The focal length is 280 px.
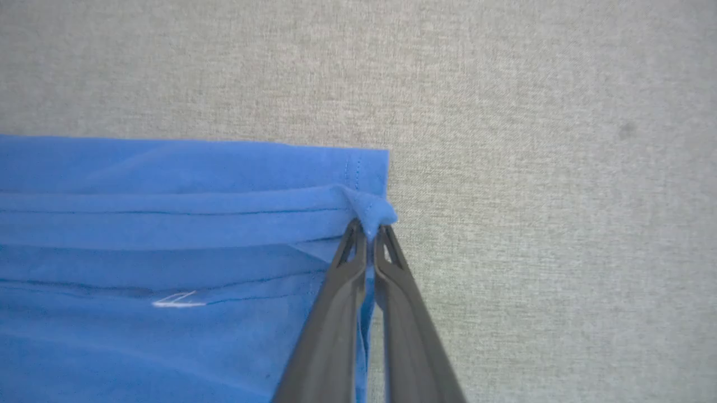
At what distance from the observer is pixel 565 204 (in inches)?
5.29

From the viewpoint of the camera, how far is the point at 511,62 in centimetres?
13.9

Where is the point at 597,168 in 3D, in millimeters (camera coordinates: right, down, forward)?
(120, -16, 136)

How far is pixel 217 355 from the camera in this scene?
11.9cm

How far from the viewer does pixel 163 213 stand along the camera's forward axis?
121 millimetres

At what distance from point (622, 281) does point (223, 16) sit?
24.6cm

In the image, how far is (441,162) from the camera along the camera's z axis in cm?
13.5

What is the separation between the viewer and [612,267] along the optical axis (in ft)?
0.44

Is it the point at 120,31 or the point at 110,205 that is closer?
the point at 110,205

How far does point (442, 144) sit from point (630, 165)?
0.10 m

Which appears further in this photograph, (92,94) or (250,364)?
(92,94)

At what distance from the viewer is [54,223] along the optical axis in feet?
0.40

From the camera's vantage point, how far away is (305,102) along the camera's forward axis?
137 mm

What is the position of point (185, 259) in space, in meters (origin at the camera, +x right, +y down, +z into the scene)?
(-0.078, 0.027, 0.122)

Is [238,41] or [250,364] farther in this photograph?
[238,41]

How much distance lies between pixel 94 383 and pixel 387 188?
164 millimetres

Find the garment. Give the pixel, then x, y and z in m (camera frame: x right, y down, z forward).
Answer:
[140,224], at (-0.097, 0.011, 0.120)

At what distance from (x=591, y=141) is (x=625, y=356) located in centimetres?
11.1
